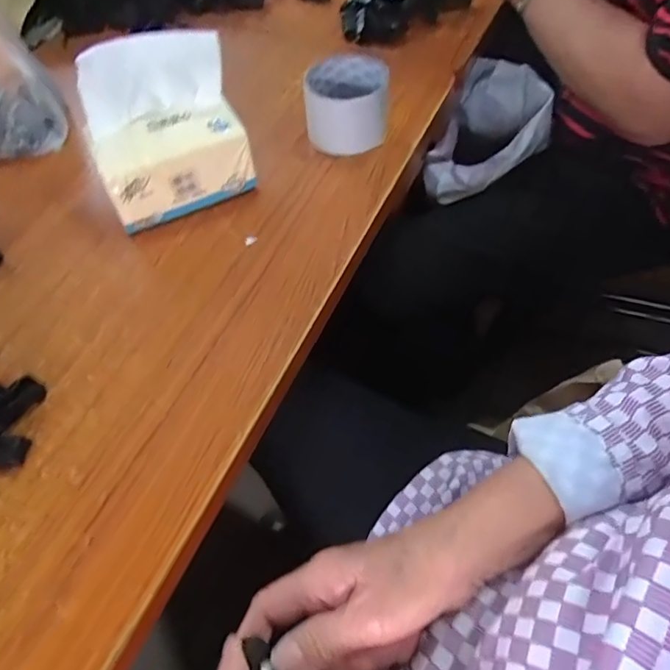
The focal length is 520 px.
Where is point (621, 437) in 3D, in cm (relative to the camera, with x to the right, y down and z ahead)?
(16.8, 6.0, 30.3)

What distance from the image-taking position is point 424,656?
0.28 m

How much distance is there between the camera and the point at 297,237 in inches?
19.66

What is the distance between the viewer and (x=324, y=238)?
0.49 metres

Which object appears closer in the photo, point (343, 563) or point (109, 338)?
point (343, 563)

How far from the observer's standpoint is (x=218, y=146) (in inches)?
18.36

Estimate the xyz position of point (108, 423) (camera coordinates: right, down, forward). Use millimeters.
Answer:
(-169, 66, 390)

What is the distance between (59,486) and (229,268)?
0.22 m

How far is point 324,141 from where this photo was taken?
54.4 centimetres

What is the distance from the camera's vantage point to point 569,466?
29.7cm

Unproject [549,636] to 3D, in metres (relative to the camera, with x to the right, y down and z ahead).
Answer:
(0.099, 0.140, 0.238)

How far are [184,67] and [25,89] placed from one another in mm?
210

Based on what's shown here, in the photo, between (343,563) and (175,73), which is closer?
(343,563)

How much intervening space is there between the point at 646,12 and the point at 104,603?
2.293ft

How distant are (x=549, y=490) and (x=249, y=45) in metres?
0.65

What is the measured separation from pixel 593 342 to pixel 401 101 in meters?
0.47

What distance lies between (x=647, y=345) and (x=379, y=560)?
70.3 cm

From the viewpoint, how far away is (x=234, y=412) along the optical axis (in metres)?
0.39

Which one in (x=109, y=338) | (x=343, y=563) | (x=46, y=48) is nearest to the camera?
(x=343, y=563)

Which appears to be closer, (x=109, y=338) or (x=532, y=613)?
(x=532, y=613)

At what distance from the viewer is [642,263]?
2.256 ft

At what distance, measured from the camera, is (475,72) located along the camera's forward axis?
810mm

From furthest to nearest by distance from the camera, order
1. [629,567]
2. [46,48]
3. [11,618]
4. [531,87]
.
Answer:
1. [531,87]
2. [46,48]
3. [11,618]
4. [629,567]
